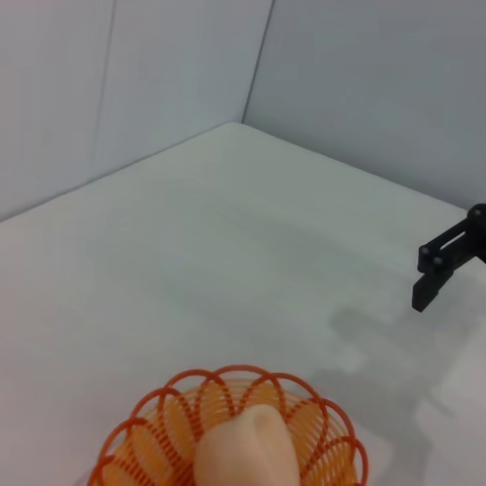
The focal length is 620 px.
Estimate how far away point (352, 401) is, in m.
0.461
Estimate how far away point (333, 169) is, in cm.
87.8
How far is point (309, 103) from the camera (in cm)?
91.3
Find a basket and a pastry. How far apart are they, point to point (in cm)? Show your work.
Basket: pixel (149, 436), depth: about 33.2 cm
Pastry: pixel (246, 450), depth: about 30.2 cm
Gap in the image plane: about 5.2 cm
Depth gap = 33.2 - 30.2 = 3.0 cm
Straight-line distance = sqrt(gap in the image plane^2 + depth gap^2) = sqrt(5.2^2 + 3.0^2) = 6.0 cm
